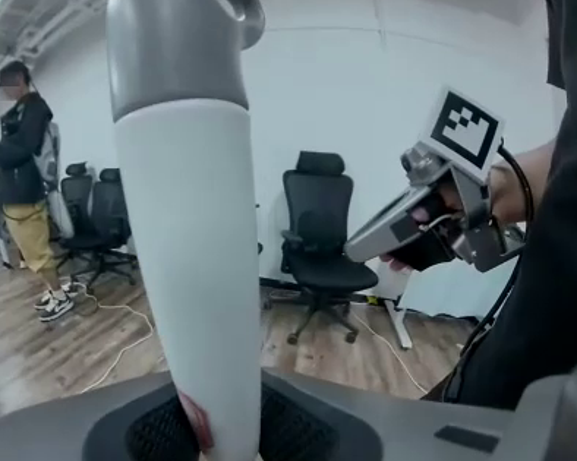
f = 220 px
the person seen at (27,189) compared to point (101,306), nearer: the person seen at (27,189)
depth reading for point (44,347): 66.3cm
point (155,356) depth estimate: 92.3cm
farther from camera (point (106,290) vs point (136,324)): point (106,290)
straight-line distance the person seen at (27,189) to point (155,356): 129.5cm
distance from point (136,324) to point (101,306): 41.3cm
